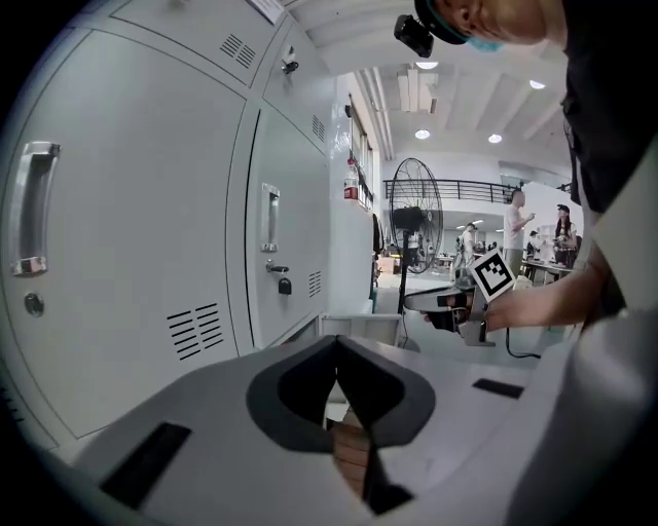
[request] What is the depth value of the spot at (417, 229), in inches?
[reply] Approximately 39.1 in
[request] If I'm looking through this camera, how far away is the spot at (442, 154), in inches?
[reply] Approximately 160.3 in
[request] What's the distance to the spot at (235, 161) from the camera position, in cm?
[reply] Approximately 18.0 cm
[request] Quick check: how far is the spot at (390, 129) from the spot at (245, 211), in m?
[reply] Approximately 5.831 m
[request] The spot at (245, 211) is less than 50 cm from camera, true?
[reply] Yes
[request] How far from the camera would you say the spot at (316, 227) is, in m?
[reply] Approximately 0.401 m
